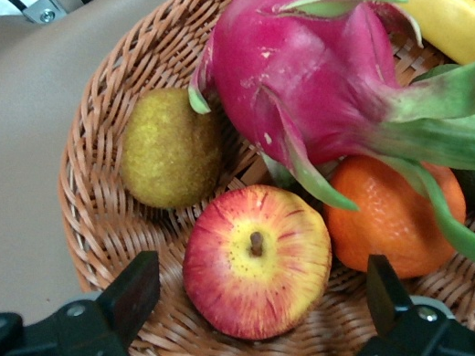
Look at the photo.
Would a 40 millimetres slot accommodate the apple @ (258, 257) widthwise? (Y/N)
N
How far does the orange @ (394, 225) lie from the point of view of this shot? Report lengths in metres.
I'd say 0.161 metres.
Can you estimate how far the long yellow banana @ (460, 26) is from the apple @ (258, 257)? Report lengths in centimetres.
That's roughly 19.6 centimetres.
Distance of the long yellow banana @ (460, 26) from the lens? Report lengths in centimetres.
About 23.3 centimetres from the camera.
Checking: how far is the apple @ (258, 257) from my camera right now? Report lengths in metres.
Roughly 0.161 metres from the viewpoint.
